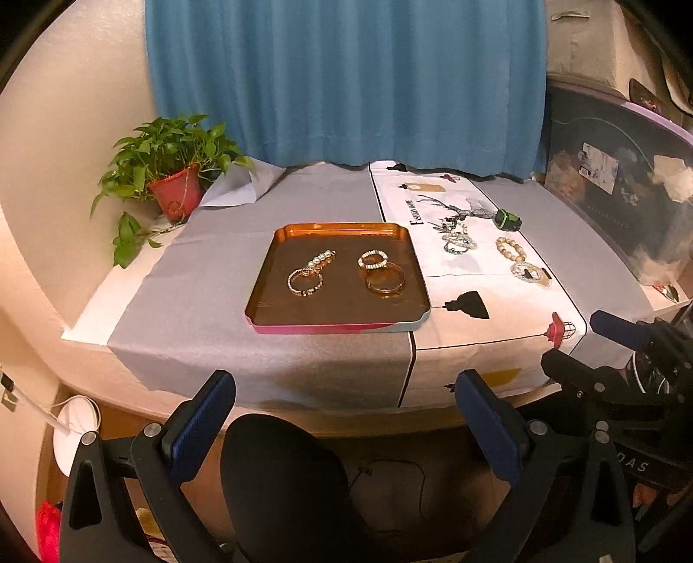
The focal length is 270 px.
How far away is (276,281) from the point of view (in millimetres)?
419

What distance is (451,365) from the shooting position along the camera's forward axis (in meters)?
0.330

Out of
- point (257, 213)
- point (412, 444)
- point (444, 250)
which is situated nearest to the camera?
point (444, 250)

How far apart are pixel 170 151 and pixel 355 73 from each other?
1.742 ft

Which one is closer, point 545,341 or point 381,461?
point 545,341

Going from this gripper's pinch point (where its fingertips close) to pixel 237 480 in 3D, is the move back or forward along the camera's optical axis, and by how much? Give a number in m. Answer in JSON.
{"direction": "forward", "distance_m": 0.075}

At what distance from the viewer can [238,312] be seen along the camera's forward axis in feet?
1.222

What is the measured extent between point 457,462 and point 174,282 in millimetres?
852

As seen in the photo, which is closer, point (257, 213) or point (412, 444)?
point (257, 213)

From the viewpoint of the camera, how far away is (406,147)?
2.380 feet

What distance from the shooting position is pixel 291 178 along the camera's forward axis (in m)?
0.775

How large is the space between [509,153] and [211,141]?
2.973 ft

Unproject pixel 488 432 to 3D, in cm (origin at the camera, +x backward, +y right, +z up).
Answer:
(-7.4, 5.0, -4.8)

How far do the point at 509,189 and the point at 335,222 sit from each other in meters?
0.609

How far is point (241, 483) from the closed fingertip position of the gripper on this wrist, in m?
0.200

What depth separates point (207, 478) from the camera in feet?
2.067

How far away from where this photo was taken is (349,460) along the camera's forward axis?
0.654 m

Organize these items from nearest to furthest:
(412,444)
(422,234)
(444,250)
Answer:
(444,250) < (422,234) < (412,444)

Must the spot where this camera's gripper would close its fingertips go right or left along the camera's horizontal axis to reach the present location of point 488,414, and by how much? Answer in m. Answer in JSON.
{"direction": "right", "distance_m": 0.050}

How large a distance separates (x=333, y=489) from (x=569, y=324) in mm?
415

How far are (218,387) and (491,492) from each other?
845 millimetres

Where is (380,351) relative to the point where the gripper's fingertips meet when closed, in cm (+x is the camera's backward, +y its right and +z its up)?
(-18.8, 4.4, -3.6)

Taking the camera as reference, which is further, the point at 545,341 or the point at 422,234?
the point at 422,234

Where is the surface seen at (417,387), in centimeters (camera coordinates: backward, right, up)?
(-36.9, 10.7, -13.9)

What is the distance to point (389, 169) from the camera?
803 mm

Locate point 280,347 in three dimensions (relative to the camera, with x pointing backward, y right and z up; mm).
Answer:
(-327, -82, -67)

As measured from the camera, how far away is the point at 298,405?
388 millimetres
